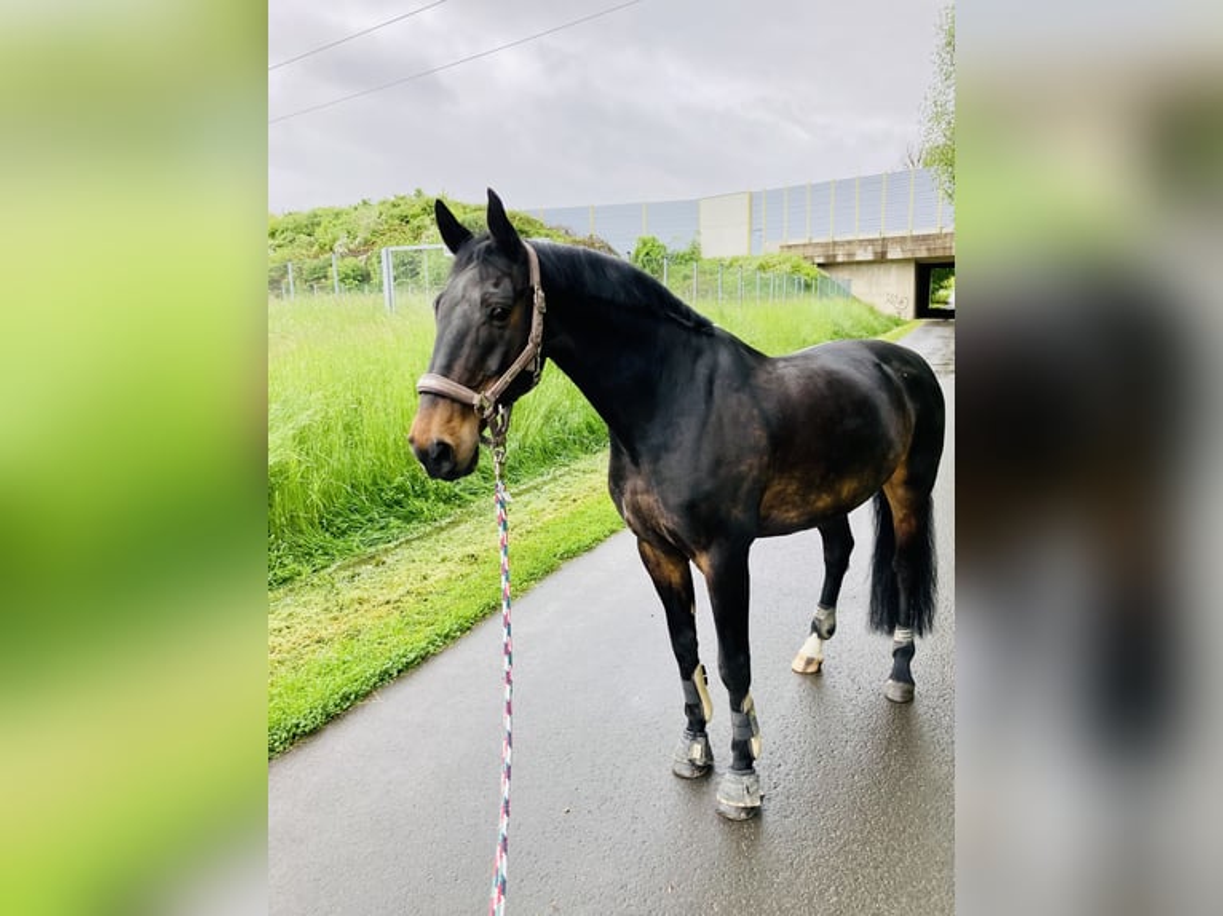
Query: Tell me the actual length of the horse at (696, 452). [metres]
Result: 2.25
Query: From this vantage point, how far off is the horse at (696, 452)? [metres]
Result: 3.06
